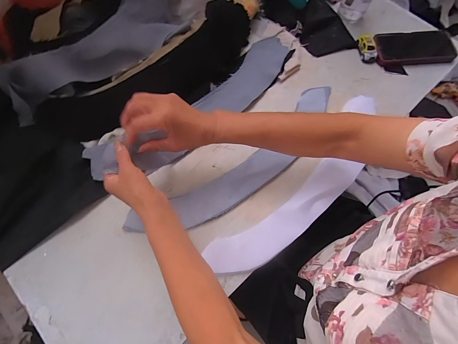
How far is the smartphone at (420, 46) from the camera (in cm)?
52.0
